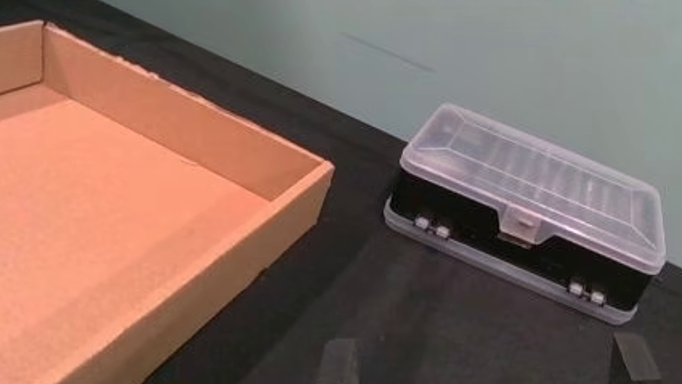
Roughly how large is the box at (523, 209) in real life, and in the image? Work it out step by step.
Real size: about 15.8 cm
Endpoints: (402, 158), (661, 267)
Apparent size = sqrt((661 - 402)^2 + (267 - 158)^2) = 281 px
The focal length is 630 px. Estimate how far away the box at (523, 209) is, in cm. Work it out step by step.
Distance = focal length * real size / apparent size = 630 * 15.8 / 281 = 35.4 cm
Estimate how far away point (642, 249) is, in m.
0.363
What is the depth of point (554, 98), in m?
0.704
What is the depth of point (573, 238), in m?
0.359
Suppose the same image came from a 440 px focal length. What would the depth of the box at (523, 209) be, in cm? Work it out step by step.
Distance = focal length * real size / apparent size = 440 * 15.8 / 281 = 24.7 cm
